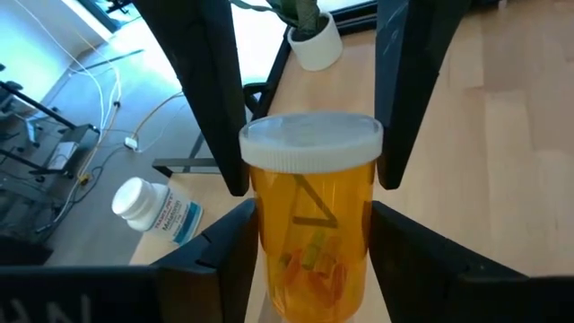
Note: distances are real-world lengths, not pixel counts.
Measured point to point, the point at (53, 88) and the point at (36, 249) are 2.03 metres apart.
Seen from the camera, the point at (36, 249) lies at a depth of 1.77 metres.
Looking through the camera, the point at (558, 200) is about 0.32 metres away.
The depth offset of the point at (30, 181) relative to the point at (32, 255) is 0.42 metres.
